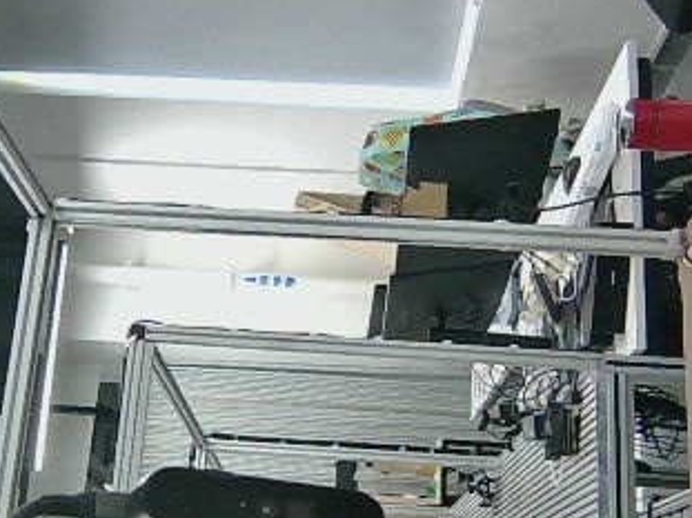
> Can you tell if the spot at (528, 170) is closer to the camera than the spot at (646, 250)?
no
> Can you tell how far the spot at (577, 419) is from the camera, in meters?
Its depth is about 2.19 meters.
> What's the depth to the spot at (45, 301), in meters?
Looks like 1.49 meters.
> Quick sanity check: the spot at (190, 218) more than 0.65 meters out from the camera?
yes
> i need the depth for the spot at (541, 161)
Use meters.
Its depth is about 2.29 meters.
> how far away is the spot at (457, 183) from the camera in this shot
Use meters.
It's roughly 2.34 meters from the lens.
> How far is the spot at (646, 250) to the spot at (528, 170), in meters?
approx 0.86 meters
